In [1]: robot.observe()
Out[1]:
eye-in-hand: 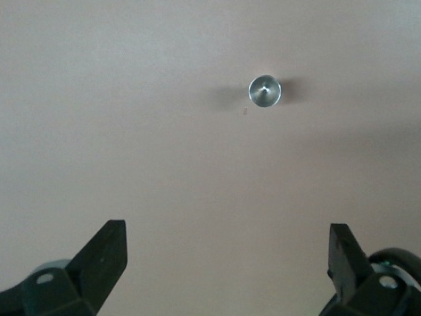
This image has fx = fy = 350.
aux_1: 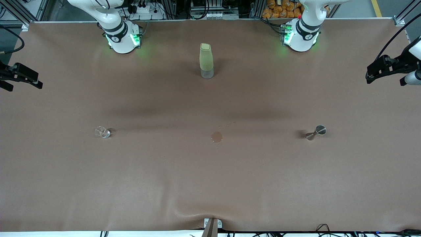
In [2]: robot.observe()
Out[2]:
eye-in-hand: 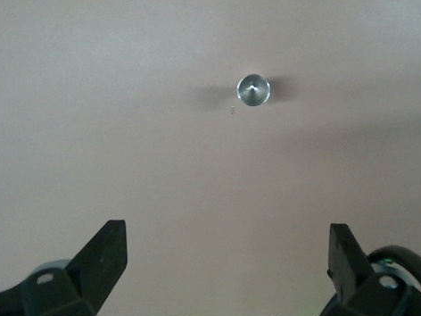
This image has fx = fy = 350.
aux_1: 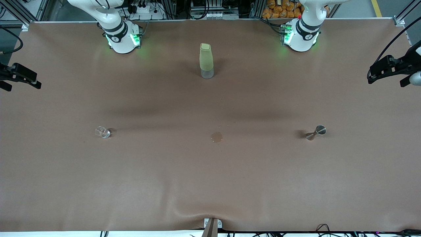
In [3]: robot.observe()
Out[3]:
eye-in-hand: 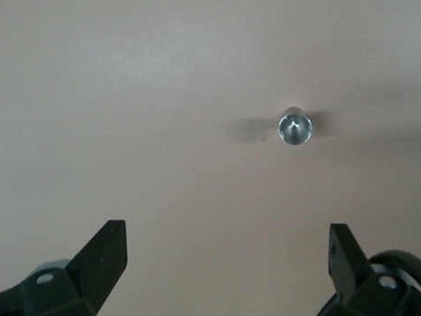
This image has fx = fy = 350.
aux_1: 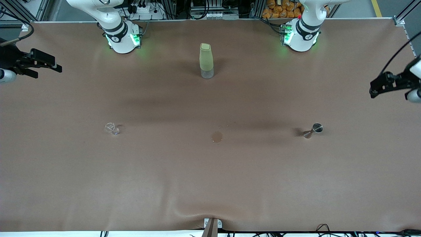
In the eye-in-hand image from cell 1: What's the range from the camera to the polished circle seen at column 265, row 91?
Along the camera's viewing axis, the polished circle seen at column 265, row 91 is 52.5 cm out.
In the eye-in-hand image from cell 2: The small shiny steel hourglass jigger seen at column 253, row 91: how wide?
The small shiny steel hourglass jigger seen at column 253, row 91 is approximately 5.0 cm in width.
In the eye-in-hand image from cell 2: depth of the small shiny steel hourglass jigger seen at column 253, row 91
The small shiny steel hourglass jigger seen at column 253, row 91 lies at roughly 52.2 cm from the camera.
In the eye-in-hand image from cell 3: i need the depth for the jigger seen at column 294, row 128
The z-distance from the camera to the jigger seen at column 294, row 128 is 51.1 cm.
